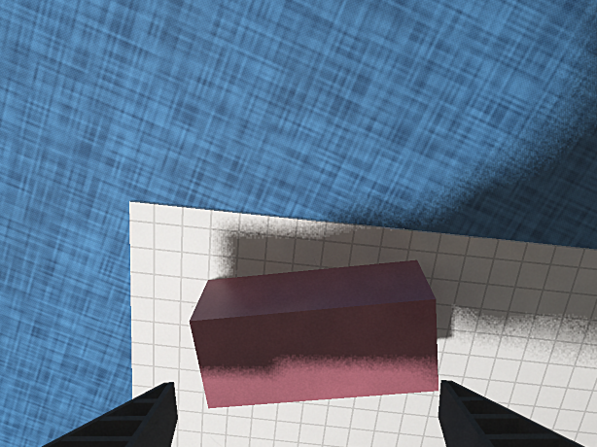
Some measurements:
**Question:** need distance the block located at (317, 335) to pixel (404, 184)
**Answer:** approximately 6.6cm

**Question:** Tell me the distance between the camera and the block located at (317, 335).
**Answer:** approximately 17.5cm

**Question:** Could you tell me how far apart pixel (192, 305) and pixel (91, 160) really are?
**Answer:** approximately 7.0cm

**Question:** Say the depth of pixel (290, 102).
**Answer:** approximately 18.2cm

**Question:** Give me the depth of pixel (398, 301).
**Answer:** approximately 17.0cm

